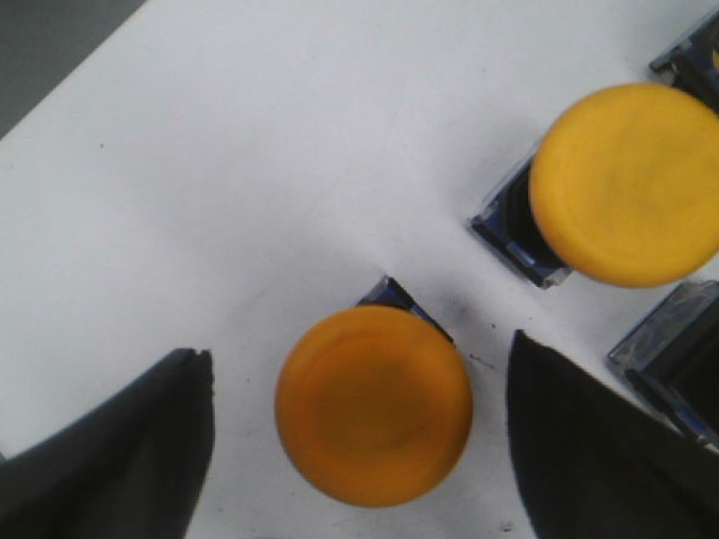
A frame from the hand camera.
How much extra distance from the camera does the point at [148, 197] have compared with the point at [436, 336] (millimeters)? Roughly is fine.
Approximately 74 mm.
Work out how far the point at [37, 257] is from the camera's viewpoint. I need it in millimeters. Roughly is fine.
Estimated at 189 mm.
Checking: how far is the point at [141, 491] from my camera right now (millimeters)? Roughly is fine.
It's 86 mm away.
